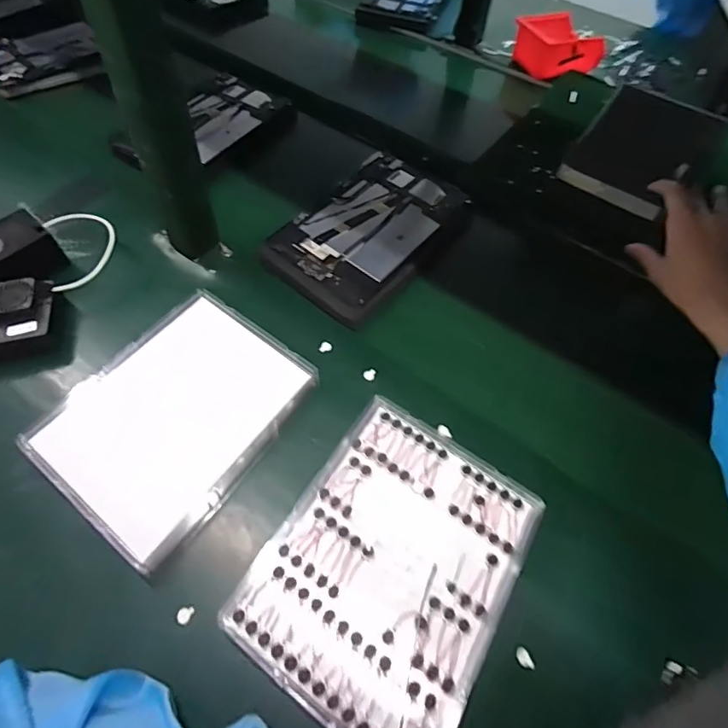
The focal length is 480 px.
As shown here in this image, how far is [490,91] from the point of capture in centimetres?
92.3

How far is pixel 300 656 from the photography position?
0.38 metres

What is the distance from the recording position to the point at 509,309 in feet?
2.06

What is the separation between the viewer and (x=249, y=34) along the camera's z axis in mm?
1078

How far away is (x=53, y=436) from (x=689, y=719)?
0.46 meters

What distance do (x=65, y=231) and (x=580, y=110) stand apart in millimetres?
778

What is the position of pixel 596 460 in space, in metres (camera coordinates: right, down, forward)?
(0.266, 0.102, 0.584)

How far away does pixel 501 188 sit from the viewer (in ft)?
2.08

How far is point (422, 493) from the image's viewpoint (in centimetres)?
43.2

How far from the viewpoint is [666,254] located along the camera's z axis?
0.47 m

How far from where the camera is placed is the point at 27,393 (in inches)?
18.77

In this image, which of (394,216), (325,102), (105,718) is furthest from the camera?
(325,102)

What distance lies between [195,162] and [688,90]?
2.922 feet

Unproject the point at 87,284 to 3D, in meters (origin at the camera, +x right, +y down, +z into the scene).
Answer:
(-0.294, -0.089, 0.505)

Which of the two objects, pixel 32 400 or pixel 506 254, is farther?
pixel 506 254

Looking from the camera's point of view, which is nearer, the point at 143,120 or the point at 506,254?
the point at 143,120

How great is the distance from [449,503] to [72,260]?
487 mm

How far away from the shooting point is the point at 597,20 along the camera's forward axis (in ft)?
3.06

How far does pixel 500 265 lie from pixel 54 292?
1.718 feet

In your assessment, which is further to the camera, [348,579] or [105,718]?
[348,579]

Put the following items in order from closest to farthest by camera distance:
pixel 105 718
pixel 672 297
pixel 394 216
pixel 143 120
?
pixel 105 718 < pixel 143 120 < pixel 672 297 < pixel 394 216

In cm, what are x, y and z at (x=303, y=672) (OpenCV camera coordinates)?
(-4.2, 20.4, 37.3)

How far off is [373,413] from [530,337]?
0.900 feet
